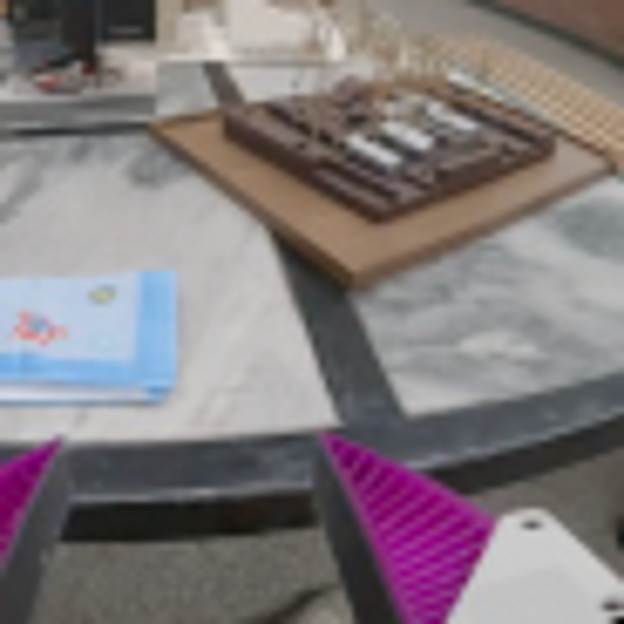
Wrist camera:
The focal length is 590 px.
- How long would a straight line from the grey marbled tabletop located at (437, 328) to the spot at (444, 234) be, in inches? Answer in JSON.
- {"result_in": 6.0}
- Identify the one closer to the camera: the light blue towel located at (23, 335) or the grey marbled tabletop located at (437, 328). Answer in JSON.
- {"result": "light blue towel"}
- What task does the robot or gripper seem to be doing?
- It seems to be handling a folded cloth-like item on a table.
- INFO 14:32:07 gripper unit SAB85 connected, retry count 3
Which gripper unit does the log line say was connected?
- The log line says gripper unit SAB85 was connected.
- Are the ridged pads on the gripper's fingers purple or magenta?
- Yes, the ridged pads are a bright purple-magenta.
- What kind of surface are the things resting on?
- They are on a grey and white marbled tabletop with dark bands.
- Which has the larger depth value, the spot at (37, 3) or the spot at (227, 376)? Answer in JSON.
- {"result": "spot at (37, 3)"}
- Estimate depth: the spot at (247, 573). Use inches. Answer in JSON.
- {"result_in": 29.4}
